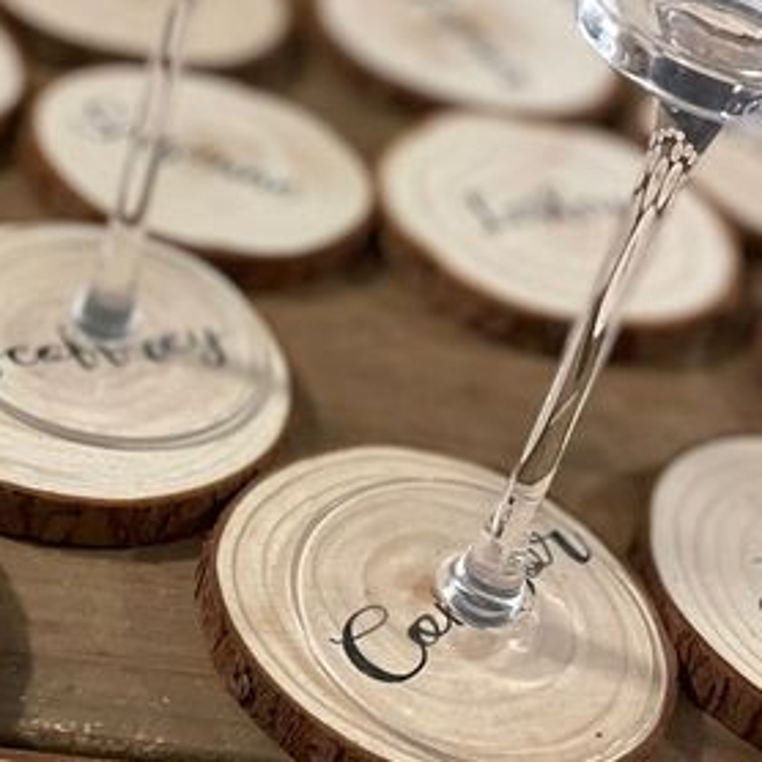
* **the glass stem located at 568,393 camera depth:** 38.4 cm
